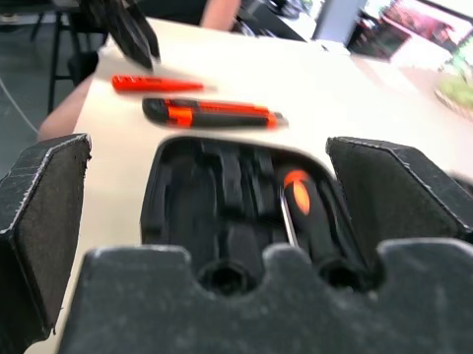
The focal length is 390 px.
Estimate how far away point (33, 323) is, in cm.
6.6
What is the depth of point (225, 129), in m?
0.387
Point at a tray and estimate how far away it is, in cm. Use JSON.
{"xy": [213, 198], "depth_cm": 28.5}
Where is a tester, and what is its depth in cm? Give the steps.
Location: (155, 83)
Edges: (111, 84), (202, 84)
Size in pixels = 202 − 111 = 91 px
Real size ≈ 10.4 cm
Distance = focal length × real size / size in pixels = 390 × 10.4 / 91 = 44.6 cm
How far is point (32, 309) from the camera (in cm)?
6.5
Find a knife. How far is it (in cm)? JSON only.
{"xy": [209, 111], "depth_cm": 38.3}
